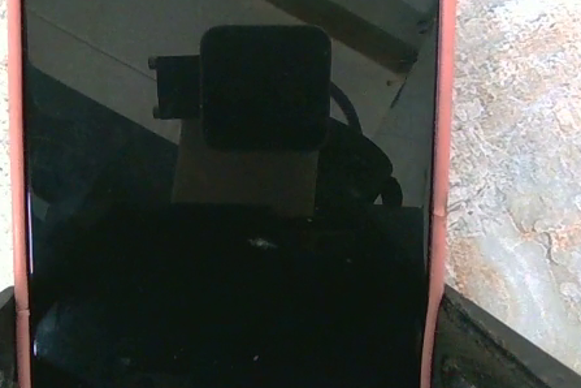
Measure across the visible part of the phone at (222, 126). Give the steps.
Actual size ≈ 7.3 cm
Endpoints: (11, 126), (449, 126)
Size in pixels = 449 − 11 = 438 px
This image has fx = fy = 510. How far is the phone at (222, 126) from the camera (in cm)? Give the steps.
Depth = focal length × actual size ÷ size in pixels = 510 × 7.3 ÷ 438 = 8.5 cm
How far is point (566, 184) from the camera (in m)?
0.09
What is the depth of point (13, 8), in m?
0.09
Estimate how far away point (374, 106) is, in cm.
8.3
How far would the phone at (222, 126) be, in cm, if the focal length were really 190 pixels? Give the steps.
Depth = focal length × actual size ÷ size in pixels = 190 × 7.3 ÷ 438 = 3.2 cm
